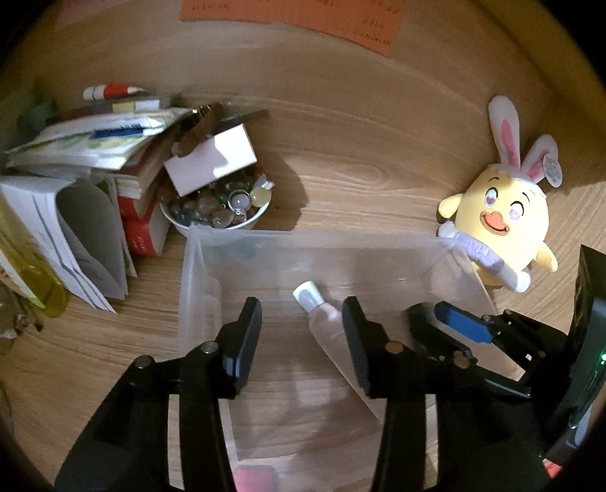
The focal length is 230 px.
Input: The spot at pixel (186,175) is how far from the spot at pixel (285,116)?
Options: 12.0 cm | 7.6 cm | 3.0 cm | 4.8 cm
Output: 12.0 cm
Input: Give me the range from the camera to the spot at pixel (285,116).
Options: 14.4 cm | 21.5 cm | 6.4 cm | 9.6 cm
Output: 21.5 cm
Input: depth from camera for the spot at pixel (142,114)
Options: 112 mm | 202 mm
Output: 112 mm
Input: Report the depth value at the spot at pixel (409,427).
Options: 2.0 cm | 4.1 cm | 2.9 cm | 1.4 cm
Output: 4.1 cm
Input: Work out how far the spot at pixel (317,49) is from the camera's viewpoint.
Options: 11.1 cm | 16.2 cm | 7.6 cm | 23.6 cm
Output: 16.2 cm
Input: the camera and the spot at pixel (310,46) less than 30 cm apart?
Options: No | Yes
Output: Yes
